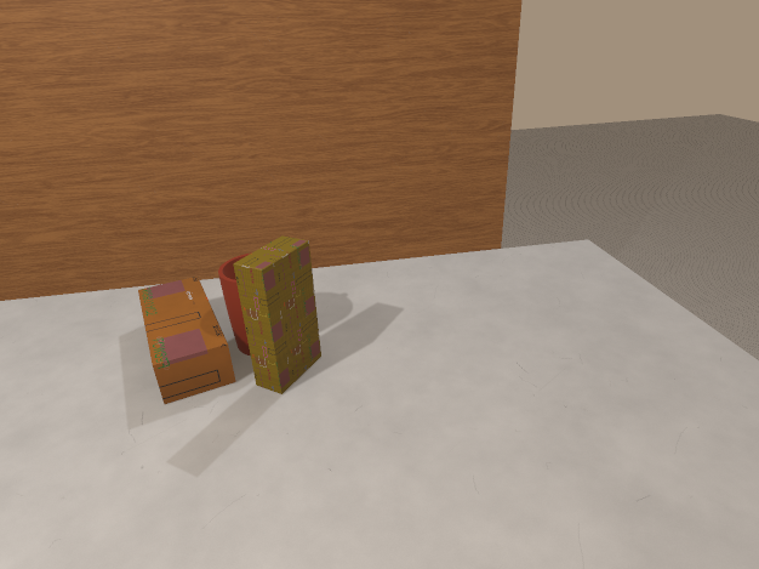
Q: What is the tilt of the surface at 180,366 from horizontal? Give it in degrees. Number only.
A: 90
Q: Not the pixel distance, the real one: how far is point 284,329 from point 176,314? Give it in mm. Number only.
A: 140
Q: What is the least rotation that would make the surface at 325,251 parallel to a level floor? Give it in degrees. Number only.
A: 90
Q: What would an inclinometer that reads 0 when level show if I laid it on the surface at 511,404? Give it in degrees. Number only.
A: 0
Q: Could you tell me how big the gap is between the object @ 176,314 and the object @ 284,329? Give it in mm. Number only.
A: 22
